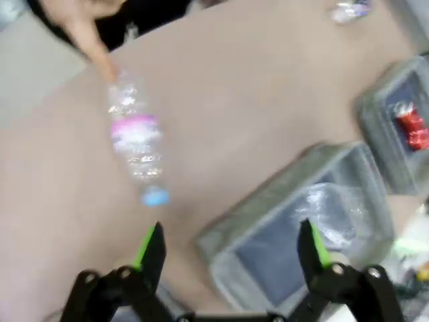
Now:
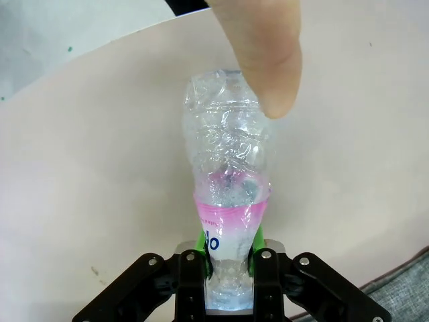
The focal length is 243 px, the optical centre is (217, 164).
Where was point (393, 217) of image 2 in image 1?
[251, 128]
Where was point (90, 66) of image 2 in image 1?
[61, 95]
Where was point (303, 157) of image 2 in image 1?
[170, 108]
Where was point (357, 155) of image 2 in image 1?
[203, 99]
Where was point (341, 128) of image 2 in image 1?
[187, 88]
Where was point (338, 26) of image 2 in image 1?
[173, 41]
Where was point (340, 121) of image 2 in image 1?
[185, 85]
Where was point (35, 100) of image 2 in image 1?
[33, 119]
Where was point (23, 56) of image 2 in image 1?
out of view
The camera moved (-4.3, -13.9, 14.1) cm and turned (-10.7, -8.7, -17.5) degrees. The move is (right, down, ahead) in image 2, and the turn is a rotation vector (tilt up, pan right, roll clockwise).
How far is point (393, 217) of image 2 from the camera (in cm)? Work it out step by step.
Match in image 1: (251, 128)
Lens distortion: too large to triangulate
Depth by eye ~ 18.4 cm
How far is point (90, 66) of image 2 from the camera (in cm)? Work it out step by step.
Match in image 1: (61, 95)
Lens distortion: too large to triangulate
Depth by eye ~ 14.5 cm
